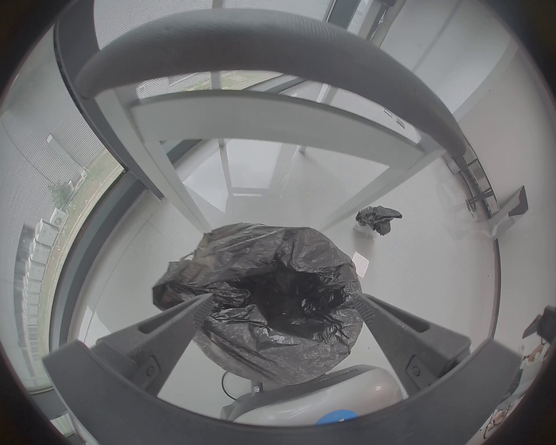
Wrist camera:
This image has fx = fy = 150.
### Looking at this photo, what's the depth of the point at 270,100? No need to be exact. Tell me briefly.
Approximately 3 in.

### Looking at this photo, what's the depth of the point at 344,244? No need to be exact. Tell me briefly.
Approximately 20 in.

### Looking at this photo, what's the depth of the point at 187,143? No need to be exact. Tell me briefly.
Approximately 18 in.

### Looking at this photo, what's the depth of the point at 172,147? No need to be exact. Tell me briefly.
Approximately 16 in.

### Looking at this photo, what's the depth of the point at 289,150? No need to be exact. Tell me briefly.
Approximately 23 in.

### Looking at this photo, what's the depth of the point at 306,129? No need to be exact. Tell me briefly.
Approximately 4 in.

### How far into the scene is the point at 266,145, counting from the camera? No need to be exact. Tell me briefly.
About 23 in from the camera.

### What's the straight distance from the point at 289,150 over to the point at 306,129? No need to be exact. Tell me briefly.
Straight line: 22 in.

